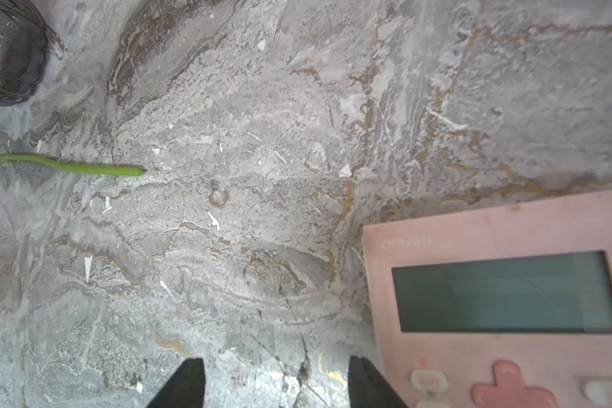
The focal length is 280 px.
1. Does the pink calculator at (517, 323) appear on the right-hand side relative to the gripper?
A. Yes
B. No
A
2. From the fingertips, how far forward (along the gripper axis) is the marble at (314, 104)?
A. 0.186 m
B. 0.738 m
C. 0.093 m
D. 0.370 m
C
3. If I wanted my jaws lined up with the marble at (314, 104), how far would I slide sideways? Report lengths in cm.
Right: 1.8 cm
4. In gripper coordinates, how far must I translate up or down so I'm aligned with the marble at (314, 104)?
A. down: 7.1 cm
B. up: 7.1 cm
B
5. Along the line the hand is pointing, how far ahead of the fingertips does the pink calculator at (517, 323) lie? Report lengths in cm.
0.6 cm
